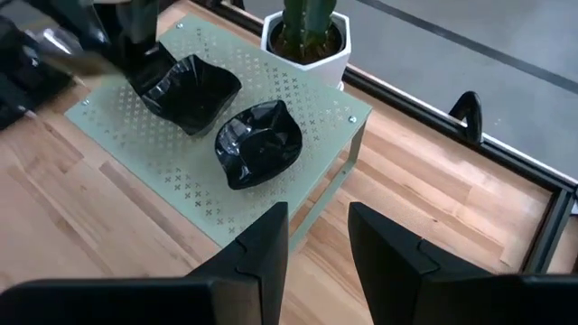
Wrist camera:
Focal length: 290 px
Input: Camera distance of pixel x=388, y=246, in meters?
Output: About 0.070 meters from the camera.
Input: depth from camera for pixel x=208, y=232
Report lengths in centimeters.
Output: 29.2 centimeters, roughly.
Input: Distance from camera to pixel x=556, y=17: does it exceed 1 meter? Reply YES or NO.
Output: YES.
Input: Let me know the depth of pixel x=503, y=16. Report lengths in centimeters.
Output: 180.4 centimeters or so.
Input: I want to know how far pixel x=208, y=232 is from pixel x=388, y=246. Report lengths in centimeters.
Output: It comes to 25.2 centimeters.
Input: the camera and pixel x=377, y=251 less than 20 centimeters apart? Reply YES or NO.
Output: YES.
